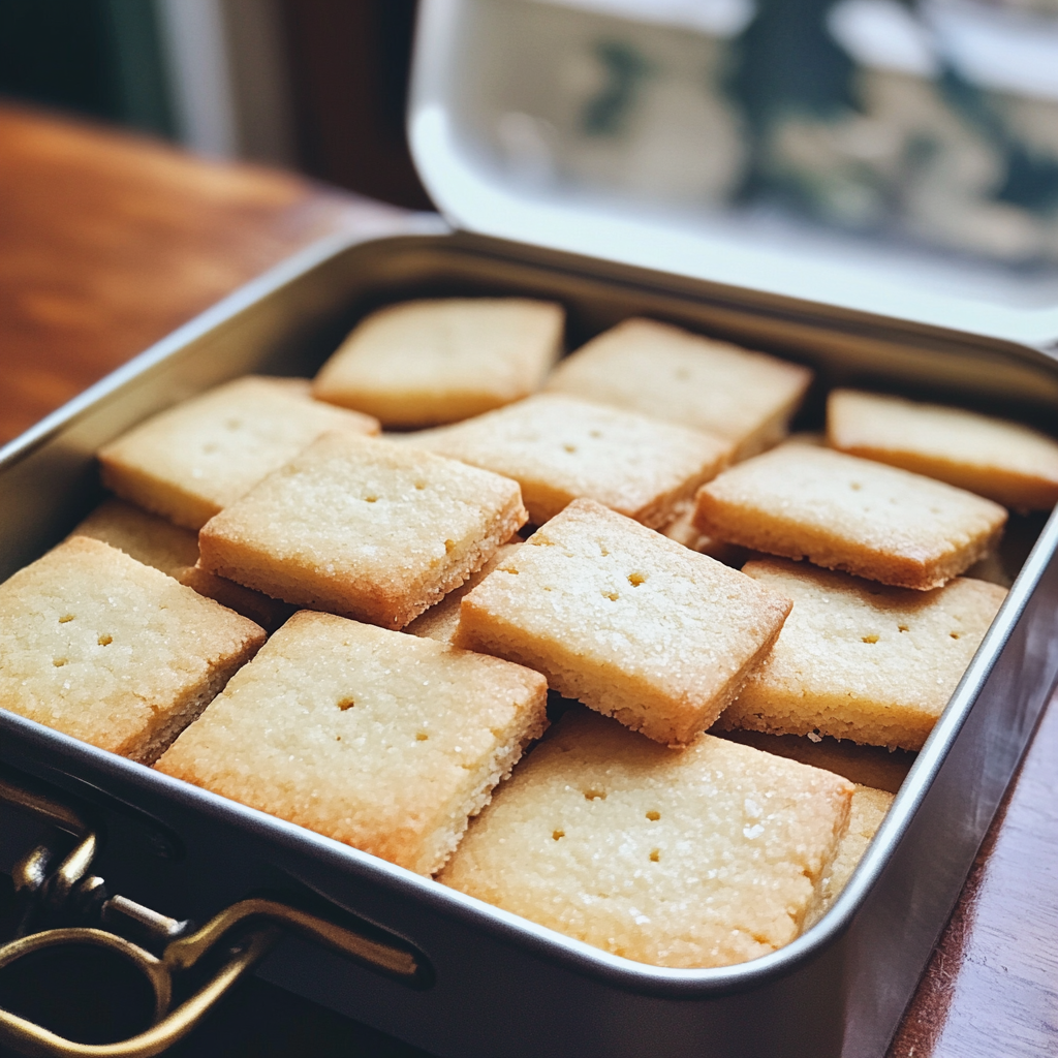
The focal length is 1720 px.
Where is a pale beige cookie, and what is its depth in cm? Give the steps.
Pixel: (657, 843)
Endpoints: (467, 837), (835, 849)
Apparent size = √((835 - 467)² + (849 - 837)²) = 368 px
Physical size ≈ 5.4 cm
Distance from the camera = focal length × physical size / apparent size = 1720 × 5.4 / 368 = 25.2 cm
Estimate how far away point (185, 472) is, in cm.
32.6
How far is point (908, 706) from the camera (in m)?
0.274
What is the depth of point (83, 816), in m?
0.246
